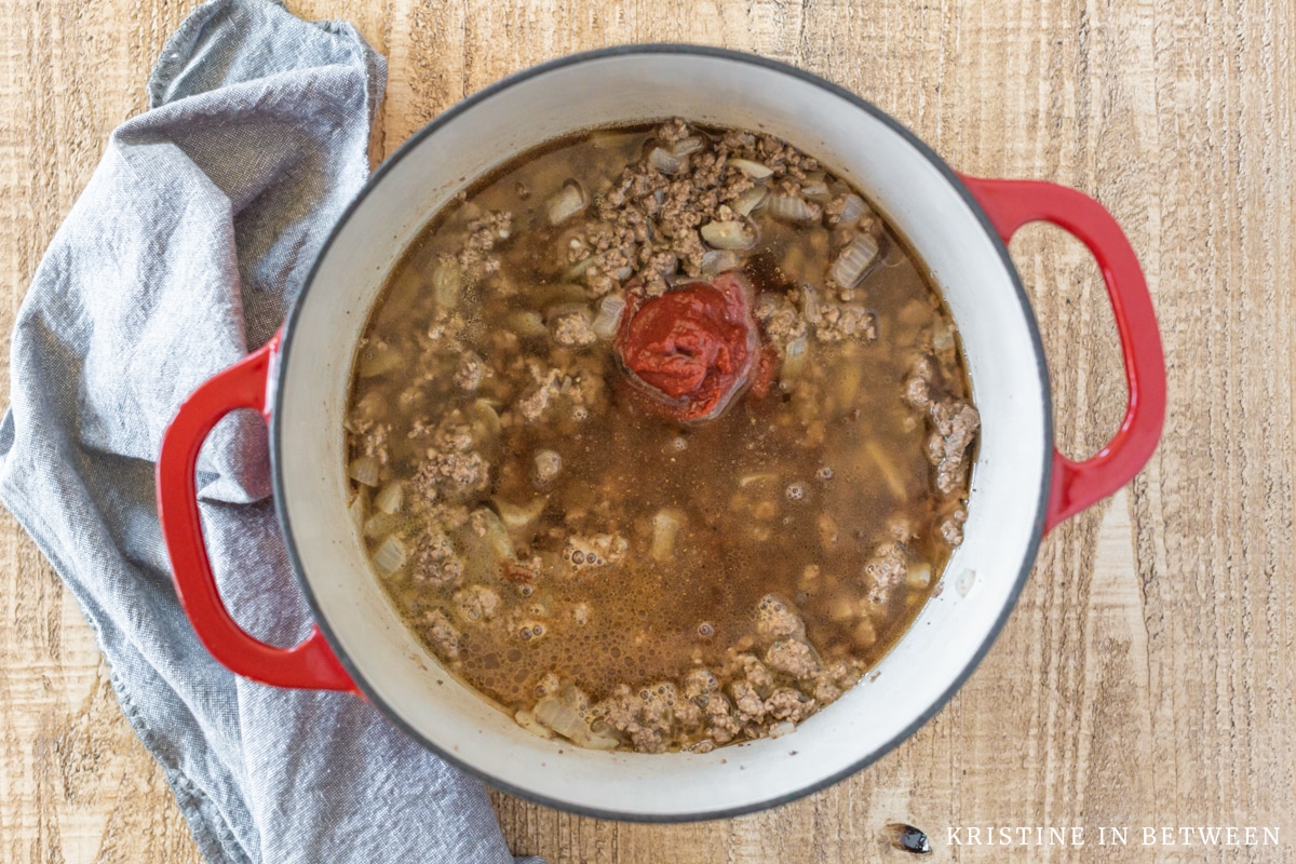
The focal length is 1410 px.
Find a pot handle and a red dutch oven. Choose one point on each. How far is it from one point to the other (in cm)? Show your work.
Pot handle: at (193, 550), depth ≈ 46.1 cm
Red dutch oven: at (896, 193), depth ≈ 50.7 cm
Offset across the image ≈ 26.9 cm
Depth offset = 50.7 − 46.1 = 4.6 cm
Distance = √(offset across the image² + depth offset²) = √(26.9² + 4.6²) = 27.3 cm
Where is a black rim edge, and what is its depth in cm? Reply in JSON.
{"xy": [419, 140], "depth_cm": 46.8}
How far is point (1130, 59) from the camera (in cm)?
55.4
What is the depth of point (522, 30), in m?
0.547
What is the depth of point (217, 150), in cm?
53.8
